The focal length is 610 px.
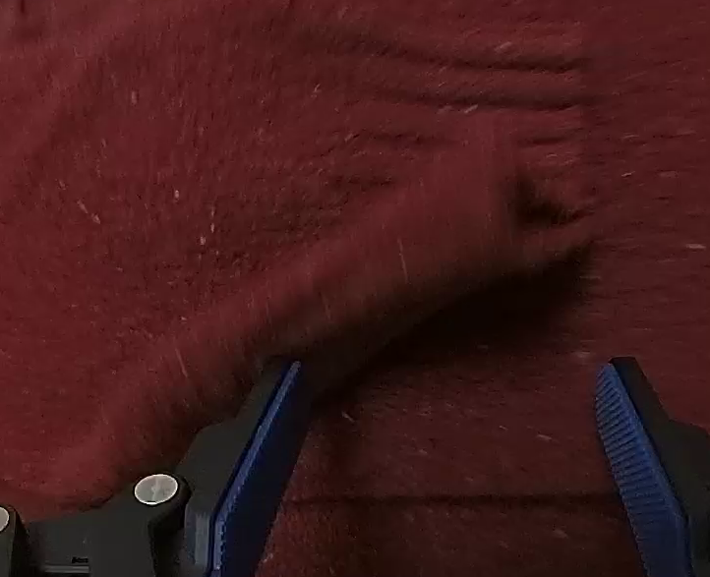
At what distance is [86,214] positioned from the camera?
17.7 cm

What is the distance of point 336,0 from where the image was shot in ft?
0.552

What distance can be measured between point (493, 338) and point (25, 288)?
0.492 ft

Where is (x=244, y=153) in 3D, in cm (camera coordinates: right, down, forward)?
(-3.1, -3.6, 16.3)

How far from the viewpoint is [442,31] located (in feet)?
0.522

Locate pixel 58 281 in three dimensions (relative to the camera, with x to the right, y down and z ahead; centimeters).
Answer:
(-9.6, 0.0, 17.9)

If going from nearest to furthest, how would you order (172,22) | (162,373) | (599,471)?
(599,471) → (162,373) → (172,22)

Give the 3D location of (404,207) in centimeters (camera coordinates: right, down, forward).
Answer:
(1.2, -1.9, 14.5)

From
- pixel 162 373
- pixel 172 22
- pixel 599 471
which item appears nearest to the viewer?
pixel 599 471

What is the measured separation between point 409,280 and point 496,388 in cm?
3.4

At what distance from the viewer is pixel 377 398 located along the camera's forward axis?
156 millimetres

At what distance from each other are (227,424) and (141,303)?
0.081 meters

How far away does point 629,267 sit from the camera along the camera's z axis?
0.138 metres

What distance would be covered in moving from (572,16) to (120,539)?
0.527 ft

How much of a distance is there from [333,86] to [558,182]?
6.7 cm

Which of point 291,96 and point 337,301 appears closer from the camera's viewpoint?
point 337,301

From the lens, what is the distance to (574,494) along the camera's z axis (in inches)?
5.60

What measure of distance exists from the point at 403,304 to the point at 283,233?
0.128 ft

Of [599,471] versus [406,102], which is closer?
[599,471]

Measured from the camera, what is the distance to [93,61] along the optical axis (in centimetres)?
18.5

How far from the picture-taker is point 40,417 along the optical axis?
0.176m

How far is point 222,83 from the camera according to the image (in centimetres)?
16.8

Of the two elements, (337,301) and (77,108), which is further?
(77,108)
